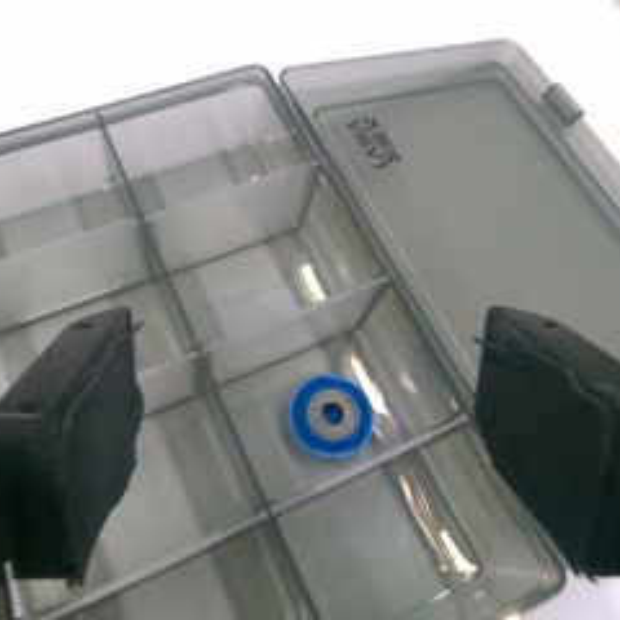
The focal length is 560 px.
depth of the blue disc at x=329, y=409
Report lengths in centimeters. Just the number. 19.7
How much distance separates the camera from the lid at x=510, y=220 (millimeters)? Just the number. 237
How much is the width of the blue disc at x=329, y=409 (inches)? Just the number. 1.1
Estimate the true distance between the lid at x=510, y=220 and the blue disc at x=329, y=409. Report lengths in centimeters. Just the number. 11.6
